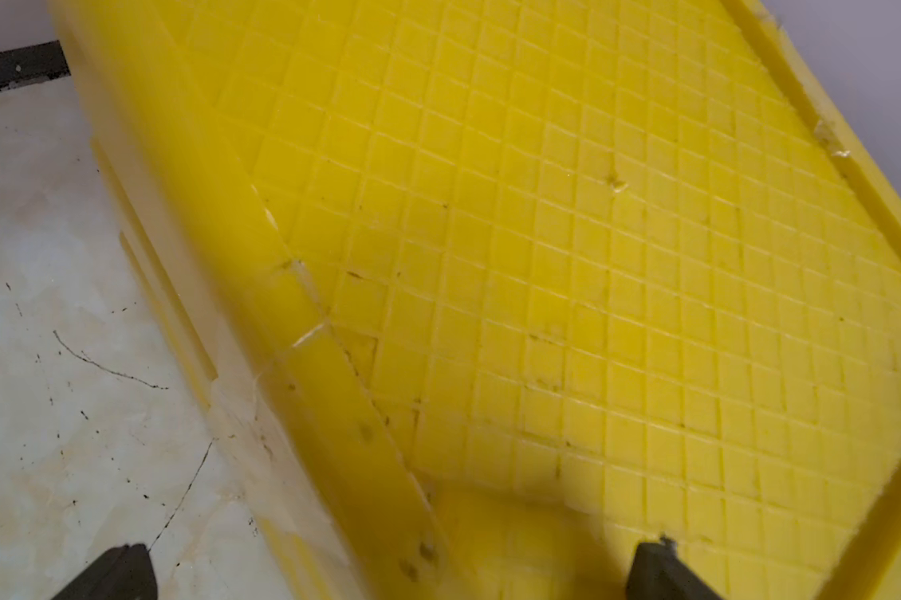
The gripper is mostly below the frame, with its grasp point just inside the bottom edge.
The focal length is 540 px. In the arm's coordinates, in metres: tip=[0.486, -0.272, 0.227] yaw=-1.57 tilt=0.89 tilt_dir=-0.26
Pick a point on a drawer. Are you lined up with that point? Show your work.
Drawer: at (559, 188)
Going straight down, the gripper lands at: (378, 576)
Offset right in the picture ≈ 0.038 m
Offset up in the picture ≈ 0.073 m
Picture right, in the arm's axes = (cos(yaw), sin(yaw)) = (cos(-1.57), sin(-1.57)) = (0.001, -1.000)
Picture up, in the arm's axes = (-sin(yaw), cos(yaw)) = (1.000, 0.001)
Move = offset right · picture right + offset up · picture up = 0.038 · (0.001, -1.000) + 0.073 · (1.000, 0.001) = (0.073, -0.038) m
Target = tip + move = (0.486, -0.272) + (0.073, -0.038) = (0.559, -0.310) m
Length of the move = √(0.073² + (-0.038)²) = 0.082 m
Lined up (within 0.02 m)? 0.082 ≥ 0.02, so no
